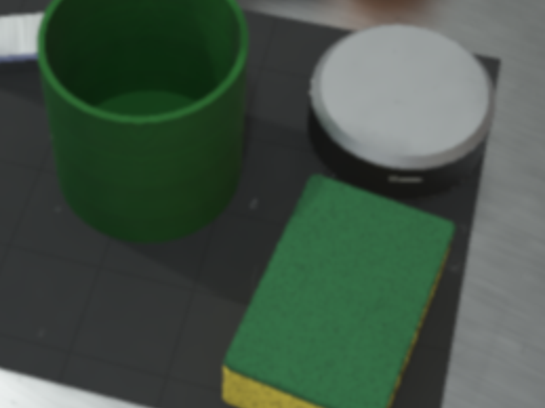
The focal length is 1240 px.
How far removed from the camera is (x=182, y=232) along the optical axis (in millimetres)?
573

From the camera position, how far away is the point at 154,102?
61.4 cm

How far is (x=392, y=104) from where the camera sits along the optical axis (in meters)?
0.581

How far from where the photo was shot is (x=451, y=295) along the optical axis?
1.864 feet
